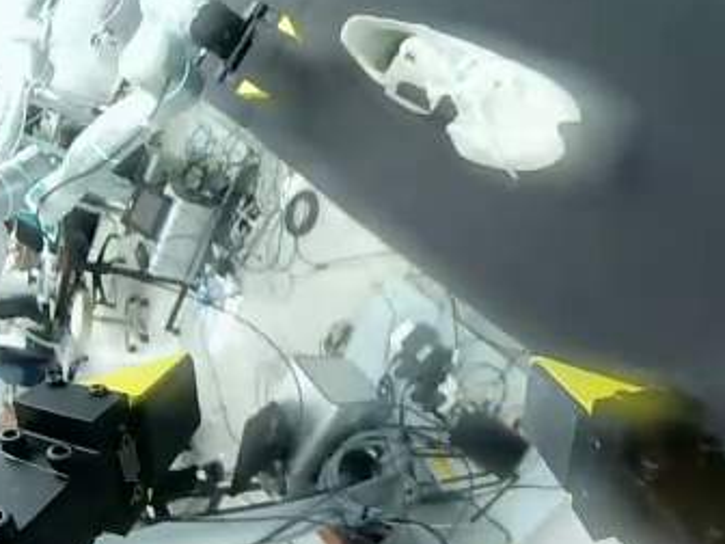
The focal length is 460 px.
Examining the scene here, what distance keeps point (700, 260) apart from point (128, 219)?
2.308m

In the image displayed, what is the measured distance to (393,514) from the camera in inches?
38.96

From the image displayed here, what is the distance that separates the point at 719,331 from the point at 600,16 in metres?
0.332

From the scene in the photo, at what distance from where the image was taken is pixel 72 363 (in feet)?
13.241

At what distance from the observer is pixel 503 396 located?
107.5 centimetres

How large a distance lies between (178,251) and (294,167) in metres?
1.692

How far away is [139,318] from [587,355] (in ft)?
10.156

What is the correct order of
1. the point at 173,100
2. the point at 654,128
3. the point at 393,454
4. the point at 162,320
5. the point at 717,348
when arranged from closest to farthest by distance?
1. the point at 717,348
2. the point at 654,128
3. the point at 173,100
4. the point at 393,454
5. the point at 162,320

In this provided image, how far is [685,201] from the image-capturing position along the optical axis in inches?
12.38

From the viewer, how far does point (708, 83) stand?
11.67 inches

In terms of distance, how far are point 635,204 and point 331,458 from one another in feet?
3.640

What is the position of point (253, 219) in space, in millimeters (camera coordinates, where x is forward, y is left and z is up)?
(2104, 516, 242)

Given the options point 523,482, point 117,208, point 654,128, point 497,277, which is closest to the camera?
point 654,128

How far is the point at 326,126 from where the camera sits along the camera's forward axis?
2.107 ft

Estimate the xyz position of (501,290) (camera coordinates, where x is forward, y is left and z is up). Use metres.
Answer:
(0.431, -0.135, -0.020)

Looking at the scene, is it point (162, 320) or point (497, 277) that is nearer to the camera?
point (497, 277)

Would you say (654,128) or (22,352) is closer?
(654,128)

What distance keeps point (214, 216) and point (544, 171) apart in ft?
6.509

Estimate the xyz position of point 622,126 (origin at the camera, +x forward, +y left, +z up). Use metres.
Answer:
(0.358, -0.243, 0.127)

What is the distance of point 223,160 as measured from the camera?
7.387 feet

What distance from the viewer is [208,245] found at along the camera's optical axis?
7.340ft

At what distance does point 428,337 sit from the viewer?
1232 mm

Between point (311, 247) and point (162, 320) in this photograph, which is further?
point (162, 320)
